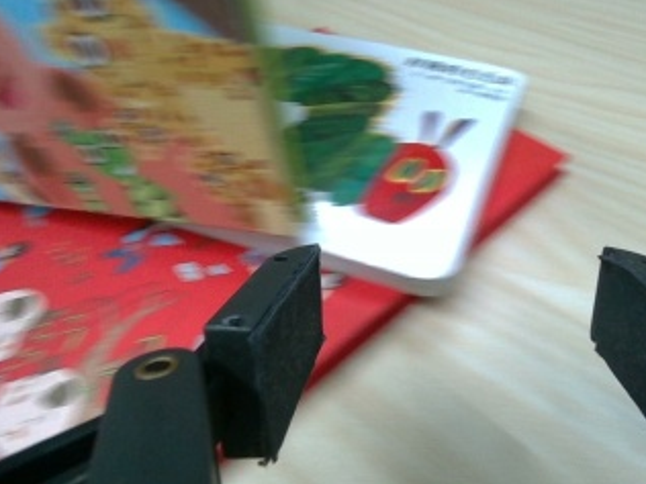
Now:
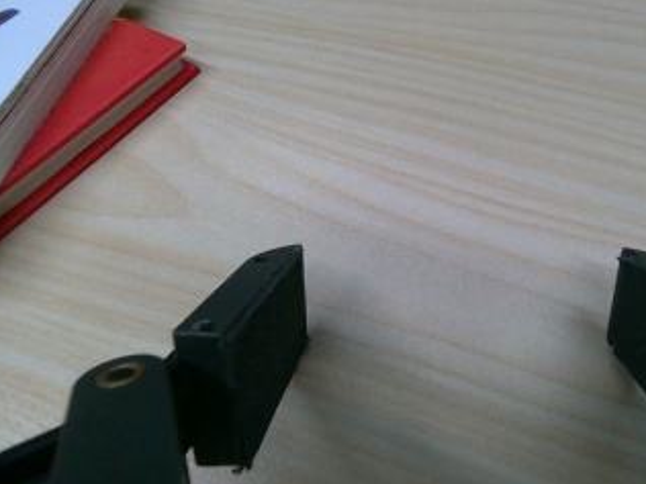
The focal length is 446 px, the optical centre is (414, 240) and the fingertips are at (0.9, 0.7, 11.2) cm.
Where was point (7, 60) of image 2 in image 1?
[475, 157]
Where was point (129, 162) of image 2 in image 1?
[526, 236]
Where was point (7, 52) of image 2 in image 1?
[472, 150]
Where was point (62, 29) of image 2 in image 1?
[496, 139]
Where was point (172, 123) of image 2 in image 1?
[551, 210]
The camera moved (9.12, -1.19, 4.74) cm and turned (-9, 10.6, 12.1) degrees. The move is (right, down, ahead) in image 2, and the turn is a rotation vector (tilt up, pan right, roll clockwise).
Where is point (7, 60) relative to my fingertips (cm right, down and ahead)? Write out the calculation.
Same point in image 1: (475, 157)
Lens distortion: small
With the camera's turn undone = (475, 157) rotated by (9, -10.6, -12.1) degrees = (366, 80)
Shift in x = 366 - 7 = 359 px
Pixels from centre = 366 - 414 = -48 px
Depth = (focal length · move right - pixels from centre · move ahead) / shift = (446 · 9.12 - (-48) · 4.74) / 359 = (4067.52 - (-227.52)) / 359 = 4295.04 / 359 = 12.0 cm
Right of the camera = (x - centre x) · depth / focal length = (7 - 414) · 12.0 / 446 = -11.0 cm
Down from the camera = (y - centre y) · depth / focal length = (60 - 240) · 12.0 / 446 = -4.8 cm
Offset = (right, down, depth) - fingertips = (-11.0, -4.8, 12.0) - (0.9, 0.7, 11.2) = (-11.9, -5.5, 0.8) cm
Between the fingers? no
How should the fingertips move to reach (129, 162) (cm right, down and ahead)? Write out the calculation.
Same point in image 1: (526, 236)
Lens distortion: small
With the camera's turn undone = (526, 236) rotated by (9, -10.6, -12.1) degrees = (432, 152)
Shift in x = 432 - 129 = 303 px
Pixels from centre = 432 - 414 = 18 px
Depth = (focal length · move right - pixels from centre · move ahead) / shift = (446 · 9.12 - 18 · 4.74) / 303 = (4067.52 - 85.32) / 303 = 3982.2 / 303 = 13.1 cm
Right of the camera = (x - centre x) · depth / focal length = (129 - 414) · 13.1 / 446 = -8.4 cm
Down from the camera = (y - centre y) · depth / focal length = (162 - 240) · 13.1 / 446 = -2.3 cm
Offset = (right, down, depth) - fingertips = (-8.4, -2.3, 13.1) - (0.9, 0.7, 11.2) = (-9.3, -3.0, 1.9) cm
Between the fingers? no
